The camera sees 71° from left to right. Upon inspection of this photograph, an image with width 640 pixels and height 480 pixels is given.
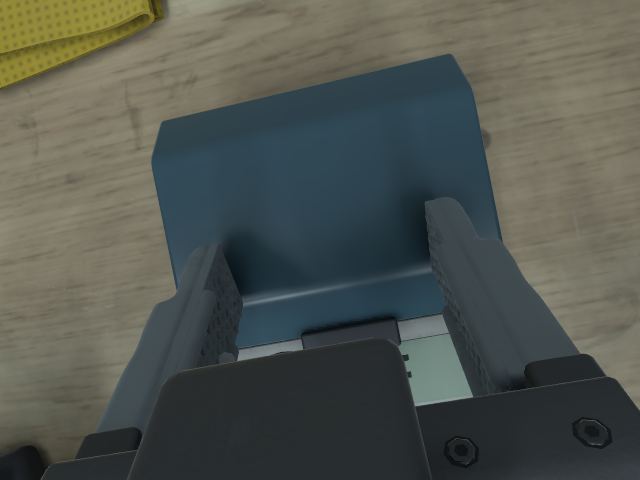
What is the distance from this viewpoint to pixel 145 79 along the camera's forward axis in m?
0.27

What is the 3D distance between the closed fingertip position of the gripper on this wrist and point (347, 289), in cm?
1.9

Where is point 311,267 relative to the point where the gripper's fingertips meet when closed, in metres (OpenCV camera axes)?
(-0.006, 0.005, 0.010)

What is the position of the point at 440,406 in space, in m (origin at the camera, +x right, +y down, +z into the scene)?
(0.019, 0.026, 0.070)

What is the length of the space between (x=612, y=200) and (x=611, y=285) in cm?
4.8

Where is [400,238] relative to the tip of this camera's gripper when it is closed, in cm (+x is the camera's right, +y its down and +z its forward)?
(2.7, -0.6, 0.7)

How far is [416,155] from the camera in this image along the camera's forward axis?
0.16 metres

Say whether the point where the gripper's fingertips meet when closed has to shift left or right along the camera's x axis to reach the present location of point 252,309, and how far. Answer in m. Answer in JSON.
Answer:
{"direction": "left", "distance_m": 0.029}

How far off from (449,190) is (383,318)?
0.06 metres

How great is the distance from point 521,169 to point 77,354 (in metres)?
0.29

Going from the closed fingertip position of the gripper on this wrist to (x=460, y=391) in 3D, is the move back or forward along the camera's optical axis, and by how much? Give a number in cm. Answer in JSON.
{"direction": "forward", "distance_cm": 3.3}

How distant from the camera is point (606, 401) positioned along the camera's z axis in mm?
64

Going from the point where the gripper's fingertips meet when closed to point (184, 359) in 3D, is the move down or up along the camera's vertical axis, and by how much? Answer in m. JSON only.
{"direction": "down", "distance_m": 0.024}

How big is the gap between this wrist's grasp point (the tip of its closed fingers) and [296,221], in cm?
2.0

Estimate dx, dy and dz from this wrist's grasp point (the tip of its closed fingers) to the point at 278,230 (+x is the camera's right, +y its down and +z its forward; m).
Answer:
(-0.019, -0.009, 0.011)

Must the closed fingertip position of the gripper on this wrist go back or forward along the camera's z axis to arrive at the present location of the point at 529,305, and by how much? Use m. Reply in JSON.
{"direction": "back", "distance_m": 0.062}

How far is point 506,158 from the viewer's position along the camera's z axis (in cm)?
25.4

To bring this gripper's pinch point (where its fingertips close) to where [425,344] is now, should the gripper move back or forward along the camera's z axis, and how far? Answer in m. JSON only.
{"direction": "forward", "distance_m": 0.034}

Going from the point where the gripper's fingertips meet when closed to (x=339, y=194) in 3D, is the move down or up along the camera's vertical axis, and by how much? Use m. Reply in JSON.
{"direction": "up", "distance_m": 0.023}

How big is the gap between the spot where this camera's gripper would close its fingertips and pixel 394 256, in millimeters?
26
